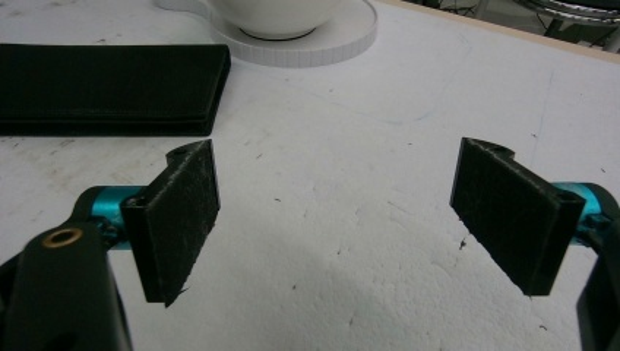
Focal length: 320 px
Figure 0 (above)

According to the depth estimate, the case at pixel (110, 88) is 219 millimeters from the camera.
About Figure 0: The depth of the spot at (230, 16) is 250 millimeters.
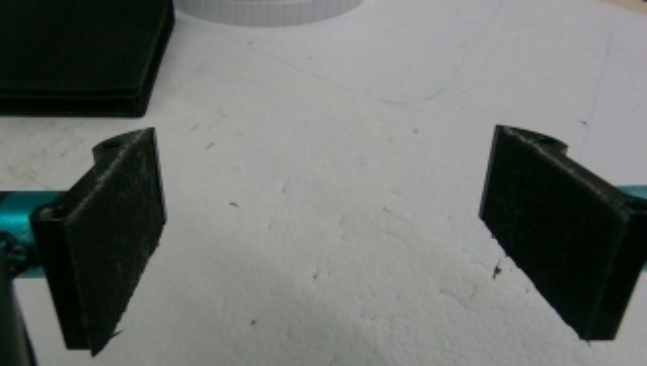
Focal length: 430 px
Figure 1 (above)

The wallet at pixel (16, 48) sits 205 millimeters from the camera.
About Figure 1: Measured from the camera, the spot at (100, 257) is 75 millimeters away.
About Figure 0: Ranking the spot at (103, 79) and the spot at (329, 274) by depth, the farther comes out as the spot at (103, 79).
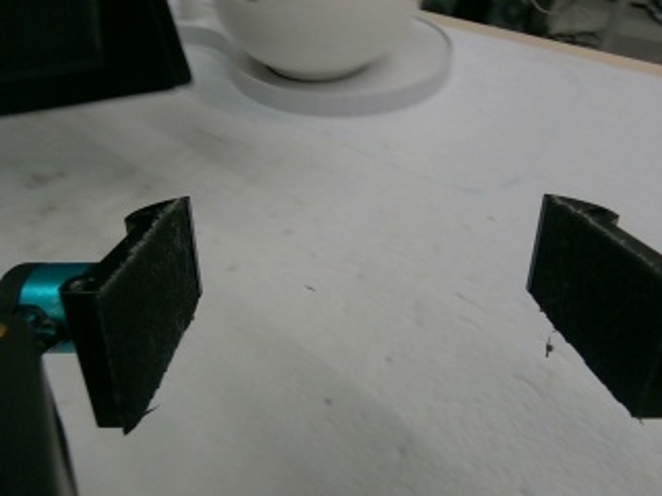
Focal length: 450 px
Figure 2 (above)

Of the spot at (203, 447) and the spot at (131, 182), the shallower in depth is the spot at (203, 447).
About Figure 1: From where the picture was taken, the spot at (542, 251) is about 91 millimeters away.
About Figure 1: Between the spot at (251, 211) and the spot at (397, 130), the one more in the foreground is the spot at (251, 211).
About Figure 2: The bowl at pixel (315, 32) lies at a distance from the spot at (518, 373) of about 200 millimeters.
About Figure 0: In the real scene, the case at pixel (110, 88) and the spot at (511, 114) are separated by 288 millimeters, point to point.
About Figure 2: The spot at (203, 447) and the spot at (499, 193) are 182 millimeters apart.
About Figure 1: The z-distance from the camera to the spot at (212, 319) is 144 millimeters.
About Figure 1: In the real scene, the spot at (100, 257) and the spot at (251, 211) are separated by 101 millimeters, point to point.
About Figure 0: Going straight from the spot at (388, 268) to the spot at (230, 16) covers 220 millimeters.
